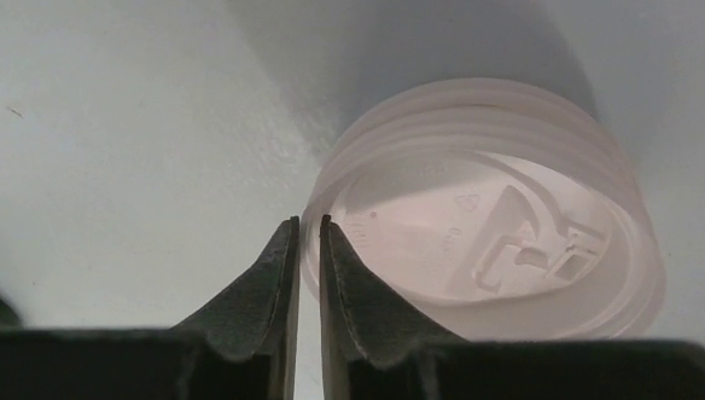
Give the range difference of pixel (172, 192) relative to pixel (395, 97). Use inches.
1.8 inches

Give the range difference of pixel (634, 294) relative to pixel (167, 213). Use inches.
-2.0 inches

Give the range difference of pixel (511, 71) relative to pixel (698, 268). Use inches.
-1.4 inches

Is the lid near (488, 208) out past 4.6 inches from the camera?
yep

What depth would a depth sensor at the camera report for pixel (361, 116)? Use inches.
6.3 inches

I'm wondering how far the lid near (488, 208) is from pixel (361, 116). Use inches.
1.9 inches

